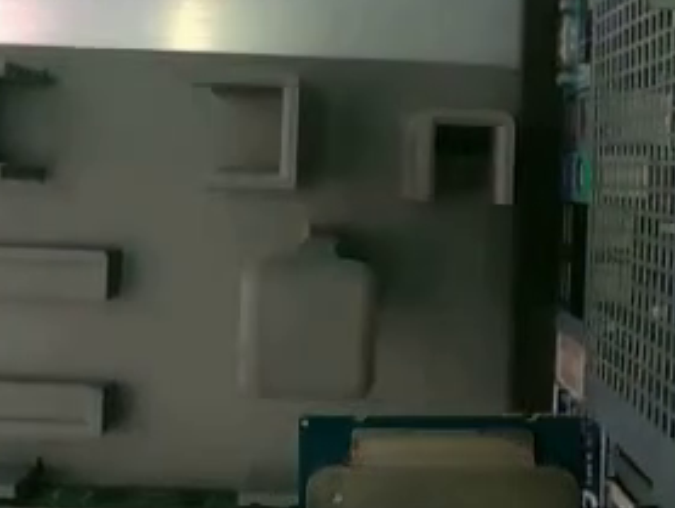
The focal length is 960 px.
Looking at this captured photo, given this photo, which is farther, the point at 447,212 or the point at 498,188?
the point at 447,212

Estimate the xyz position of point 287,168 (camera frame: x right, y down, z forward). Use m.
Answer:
(-0.015, -0.027, 0.303)

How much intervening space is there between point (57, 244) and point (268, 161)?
3.16 inches

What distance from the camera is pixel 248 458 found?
352mm

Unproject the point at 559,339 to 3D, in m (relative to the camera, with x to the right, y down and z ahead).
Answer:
(0.077, 0.029, 0.330)

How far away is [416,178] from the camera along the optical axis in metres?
0.312

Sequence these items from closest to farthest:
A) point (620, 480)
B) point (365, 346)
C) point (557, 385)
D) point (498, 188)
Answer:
point (365, 346) < point (620, 480) < point (498, 188) < point (557, 385)

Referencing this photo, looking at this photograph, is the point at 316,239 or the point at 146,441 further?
the point at 146,441

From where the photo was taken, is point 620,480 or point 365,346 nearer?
point 365,346

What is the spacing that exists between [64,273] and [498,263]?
151 mm

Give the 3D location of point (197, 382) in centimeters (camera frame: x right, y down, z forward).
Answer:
(-4.9, 4.5, 34.9)

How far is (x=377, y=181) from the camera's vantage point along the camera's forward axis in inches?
13.43

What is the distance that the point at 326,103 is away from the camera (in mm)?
340

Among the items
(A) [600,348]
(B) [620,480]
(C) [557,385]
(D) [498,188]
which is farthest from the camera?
(C) [557,385]

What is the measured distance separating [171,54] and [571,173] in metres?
0.145

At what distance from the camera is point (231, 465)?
1.155 feet

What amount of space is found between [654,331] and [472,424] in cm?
9.2

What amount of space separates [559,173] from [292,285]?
154mm

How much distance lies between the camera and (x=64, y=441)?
352mm

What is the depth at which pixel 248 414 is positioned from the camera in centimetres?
35.0

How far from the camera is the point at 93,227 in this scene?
1.131ft

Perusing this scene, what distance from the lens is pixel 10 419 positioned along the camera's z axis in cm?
34.1

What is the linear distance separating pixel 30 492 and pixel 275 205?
0.130 m
